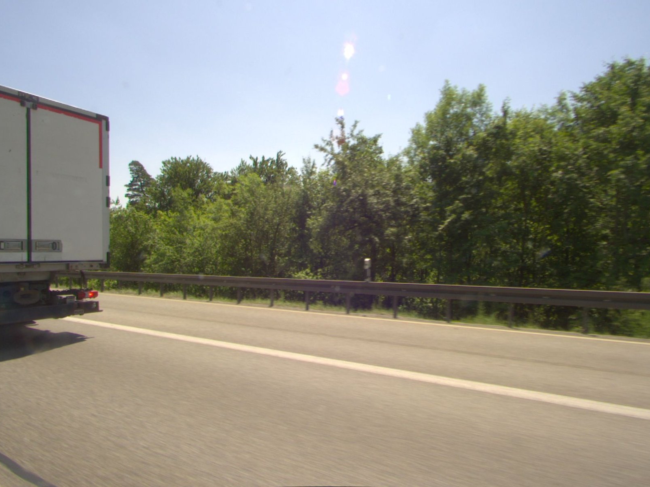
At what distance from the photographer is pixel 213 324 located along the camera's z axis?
27.5 ft

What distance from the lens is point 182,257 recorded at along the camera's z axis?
2576 centimetres

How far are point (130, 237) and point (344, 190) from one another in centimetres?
1772

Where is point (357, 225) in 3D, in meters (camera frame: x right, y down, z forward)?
(1.56, -0.85, 19.36)

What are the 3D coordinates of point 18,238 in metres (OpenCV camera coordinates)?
(-4.59, -0.07, 5.96)

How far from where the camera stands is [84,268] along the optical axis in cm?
674

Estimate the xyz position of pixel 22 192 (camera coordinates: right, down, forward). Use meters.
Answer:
(-4.58, -0.74, 6.05)

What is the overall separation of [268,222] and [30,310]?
17652 mm

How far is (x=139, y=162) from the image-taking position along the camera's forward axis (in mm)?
71172

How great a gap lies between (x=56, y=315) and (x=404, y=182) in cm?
1235

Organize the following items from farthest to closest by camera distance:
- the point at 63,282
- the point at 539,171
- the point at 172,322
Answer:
the point at 539,171
the point at 172,322
the point at 63,282

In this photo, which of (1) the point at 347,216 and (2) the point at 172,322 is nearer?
(2) the point at 172,322

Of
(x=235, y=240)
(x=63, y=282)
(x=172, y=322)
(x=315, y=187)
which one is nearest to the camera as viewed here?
(x=63, y=282)

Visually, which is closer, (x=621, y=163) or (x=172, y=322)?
(x=172, y=322)

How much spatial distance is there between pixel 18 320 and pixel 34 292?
1.48 ft

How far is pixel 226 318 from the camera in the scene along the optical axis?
923 centimetres

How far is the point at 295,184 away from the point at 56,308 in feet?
58.2

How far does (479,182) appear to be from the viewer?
15.4m

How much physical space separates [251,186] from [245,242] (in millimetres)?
4342

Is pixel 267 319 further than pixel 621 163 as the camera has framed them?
No

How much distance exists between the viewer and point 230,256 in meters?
25.7

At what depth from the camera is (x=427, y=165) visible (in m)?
16.1

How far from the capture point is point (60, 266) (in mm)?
6483
